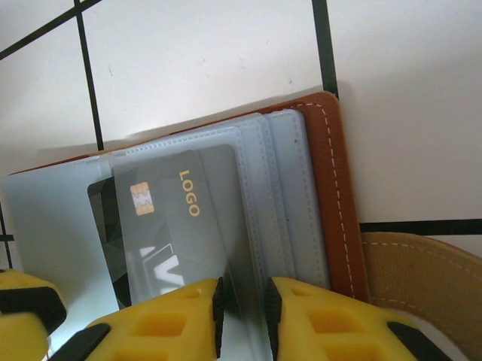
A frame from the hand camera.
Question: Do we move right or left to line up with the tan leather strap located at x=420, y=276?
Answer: That's right.

